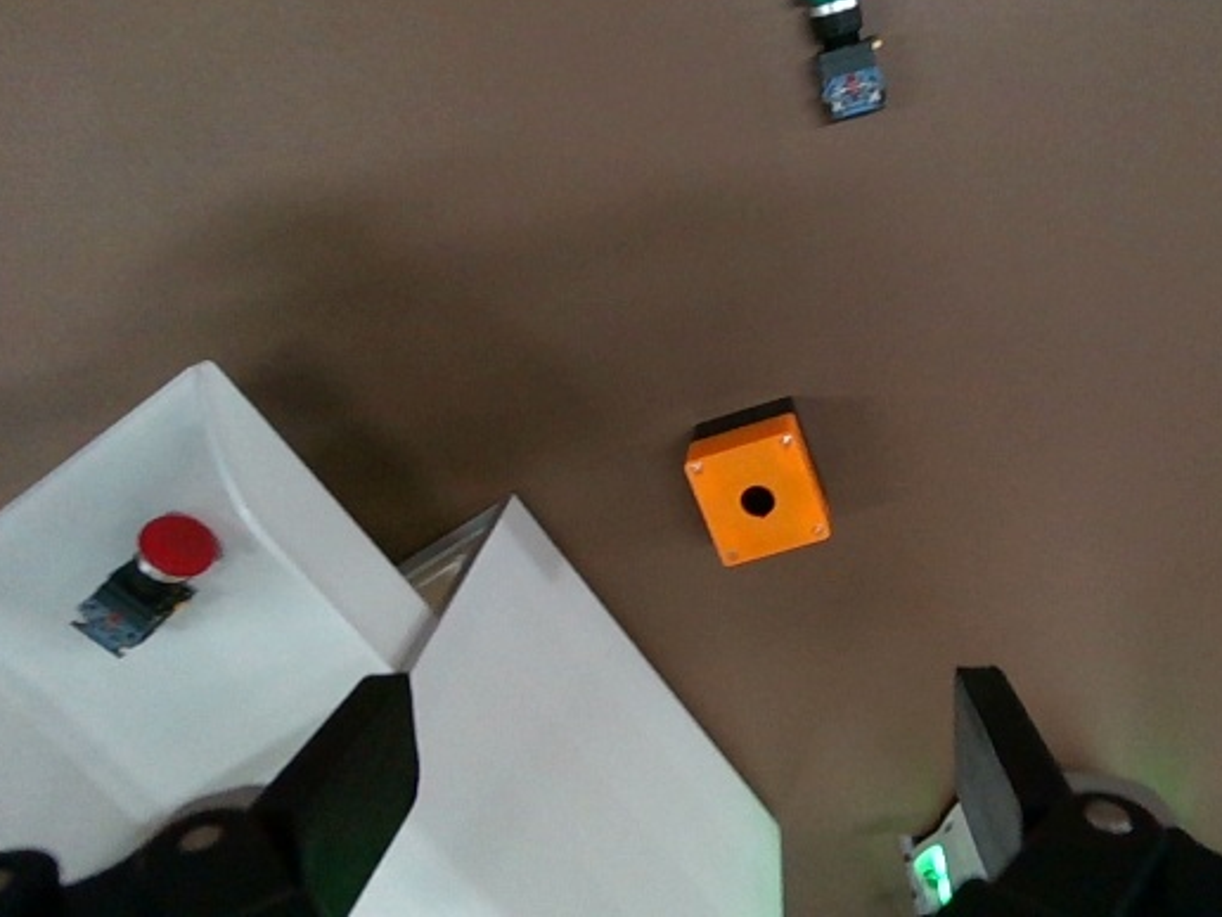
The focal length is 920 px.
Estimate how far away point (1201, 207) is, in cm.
56.7
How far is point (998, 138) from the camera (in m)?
0.563
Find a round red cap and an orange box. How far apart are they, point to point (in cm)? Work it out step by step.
Round red cap: at (181, 548), depth: about 49.3 cm
Orange box: at (749, 467), depth: about 57.5 cm
Offset across the image: about 31.1 cm
Depth offset = 57.5 - 49.3 = 8.2 cm
Straight-line distance = sqrt(offset across the image^2 + depth offset^2) = sqrt(31.1^2 + 8.2^2) = 32.2 cm
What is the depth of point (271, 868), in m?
0.098
